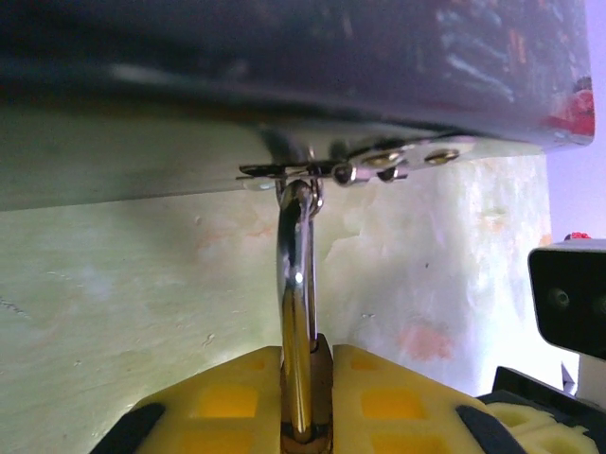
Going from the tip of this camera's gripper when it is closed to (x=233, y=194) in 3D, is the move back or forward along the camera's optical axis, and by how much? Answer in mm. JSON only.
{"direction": "forward", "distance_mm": 27}

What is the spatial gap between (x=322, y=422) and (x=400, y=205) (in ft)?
0.47

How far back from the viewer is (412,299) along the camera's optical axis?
202 millimetres

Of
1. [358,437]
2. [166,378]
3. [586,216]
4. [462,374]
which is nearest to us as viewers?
[358,437]

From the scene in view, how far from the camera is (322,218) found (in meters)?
0.15

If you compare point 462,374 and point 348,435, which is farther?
point 462,374

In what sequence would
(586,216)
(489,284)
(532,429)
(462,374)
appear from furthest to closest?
1. (586,216)
2. (489,284)
3. (462,374)
4. (532,429)

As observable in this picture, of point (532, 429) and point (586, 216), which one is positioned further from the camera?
point (586, 216)

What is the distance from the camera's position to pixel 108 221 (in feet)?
0.31

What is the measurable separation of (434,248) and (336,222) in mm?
94

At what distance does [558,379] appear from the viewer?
0.45m

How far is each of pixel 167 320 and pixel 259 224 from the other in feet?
0.14

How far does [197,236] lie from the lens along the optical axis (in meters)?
0.11

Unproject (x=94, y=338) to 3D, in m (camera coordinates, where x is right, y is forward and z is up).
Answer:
(-0.051, 0.090, -0.027)

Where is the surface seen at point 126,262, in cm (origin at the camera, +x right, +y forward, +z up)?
(-4.6, 9.6, -0.9)

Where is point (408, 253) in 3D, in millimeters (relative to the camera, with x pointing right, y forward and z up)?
(57, 202, -14)

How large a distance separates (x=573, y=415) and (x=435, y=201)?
0.420ft

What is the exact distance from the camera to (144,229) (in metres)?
0.10

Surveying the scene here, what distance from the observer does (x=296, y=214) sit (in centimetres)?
6.7

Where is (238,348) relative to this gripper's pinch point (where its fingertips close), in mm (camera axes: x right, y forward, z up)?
(-22, 24, -10)

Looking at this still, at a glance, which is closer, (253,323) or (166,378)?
(166,378)

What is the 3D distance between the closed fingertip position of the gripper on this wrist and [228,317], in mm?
33

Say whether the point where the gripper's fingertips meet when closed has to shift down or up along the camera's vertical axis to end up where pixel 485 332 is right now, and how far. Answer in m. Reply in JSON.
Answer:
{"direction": "down", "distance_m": 0.050}

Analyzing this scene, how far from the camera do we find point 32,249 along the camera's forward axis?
0.08 m

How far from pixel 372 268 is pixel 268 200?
0.07 m

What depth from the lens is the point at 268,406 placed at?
0.210ft

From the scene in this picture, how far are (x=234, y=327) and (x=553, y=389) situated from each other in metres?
0.13
